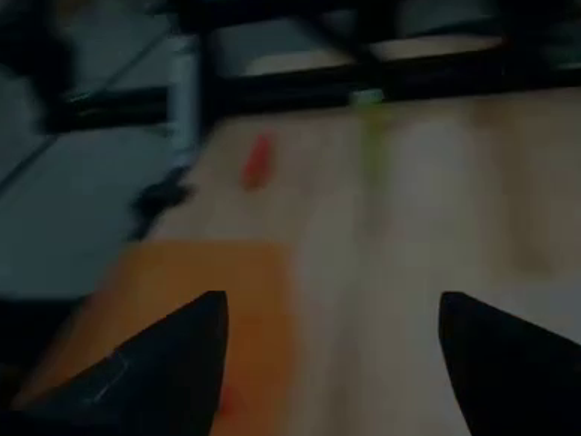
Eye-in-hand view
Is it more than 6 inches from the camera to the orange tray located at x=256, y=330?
yep
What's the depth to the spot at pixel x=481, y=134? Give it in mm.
Approximately 483 millimetres.
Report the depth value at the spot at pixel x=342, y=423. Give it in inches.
Estimated at 11.2 inches.
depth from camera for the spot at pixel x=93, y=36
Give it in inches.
161.2 inches.
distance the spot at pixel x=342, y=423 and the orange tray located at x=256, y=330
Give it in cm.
That's roughly 8.6 centimetres.
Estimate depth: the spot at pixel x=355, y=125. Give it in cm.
I'd estimate 54.6 centimetres.
